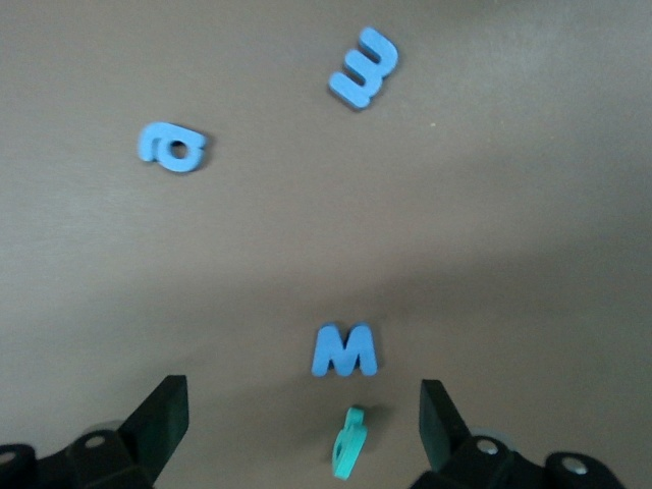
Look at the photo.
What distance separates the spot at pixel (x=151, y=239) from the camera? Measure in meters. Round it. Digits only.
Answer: 0.23
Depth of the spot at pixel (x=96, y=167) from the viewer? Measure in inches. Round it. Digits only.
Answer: 9
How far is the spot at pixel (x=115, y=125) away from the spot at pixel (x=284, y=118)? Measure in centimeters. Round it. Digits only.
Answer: 9
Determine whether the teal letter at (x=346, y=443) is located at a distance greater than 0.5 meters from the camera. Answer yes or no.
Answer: No
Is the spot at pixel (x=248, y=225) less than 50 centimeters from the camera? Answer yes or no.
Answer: Yes
